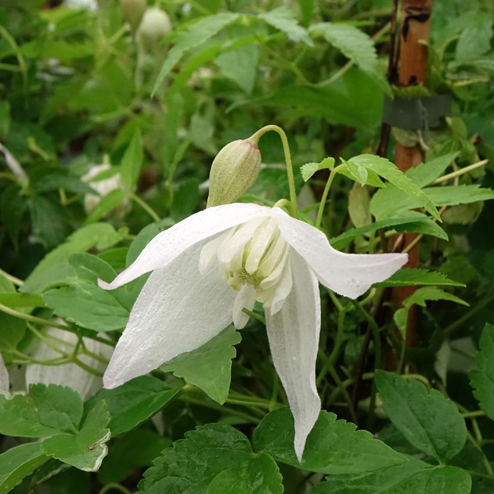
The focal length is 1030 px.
(1) Please tell me the depth of the white clematis flower at column 234, row 283 as seen from the camera.
Solution: 21.2 cm
(2) Distance from camera to the green leaf at column 324, row 445: does it exceed 10 cm? Write 1 for yes and 0 for no.
Solution: 1
(3) From this vantage point, how far off is the spot at column 406, row 138?
Solution: 27.8 cm
(4) How far away from the viewer does the flower center at column 252, row 259 sit?
Solution: 20.5 cm
(5) the depth at the curved flower stem at column 287, row 162?
Solution: 21.1 cm
